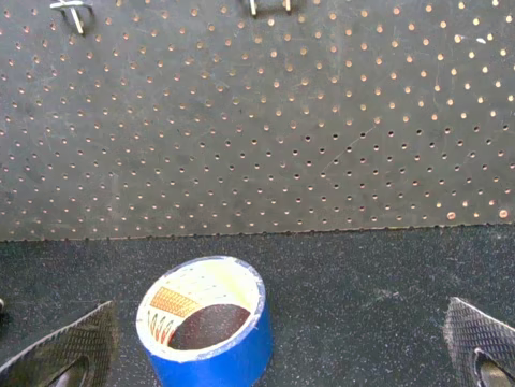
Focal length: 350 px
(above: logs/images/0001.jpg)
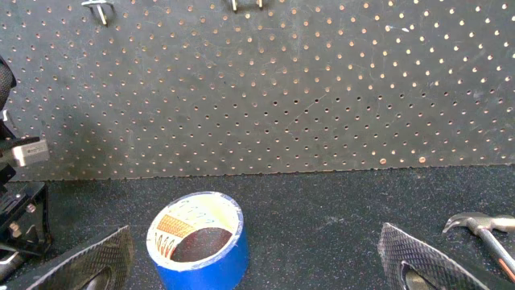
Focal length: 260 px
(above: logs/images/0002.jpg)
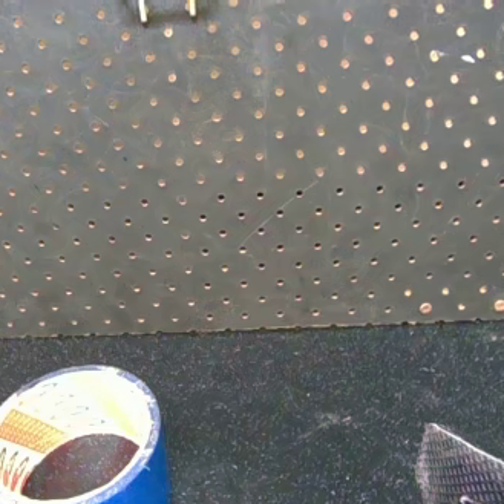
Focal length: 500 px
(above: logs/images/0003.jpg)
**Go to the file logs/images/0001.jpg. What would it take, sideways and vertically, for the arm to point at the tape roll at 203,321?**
67 millimetres left; 152 millimetres down

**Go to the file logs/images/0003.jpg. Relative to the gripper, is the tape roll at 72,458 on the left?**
Yes

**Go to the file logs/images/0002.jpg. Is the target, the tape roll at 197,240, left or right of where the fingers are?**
Left

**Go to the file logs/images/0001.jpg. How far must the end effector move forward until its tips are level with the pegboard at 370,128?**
246 millimetres

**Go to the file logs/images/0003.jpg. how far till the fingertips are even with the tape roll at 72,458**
130 millimetres

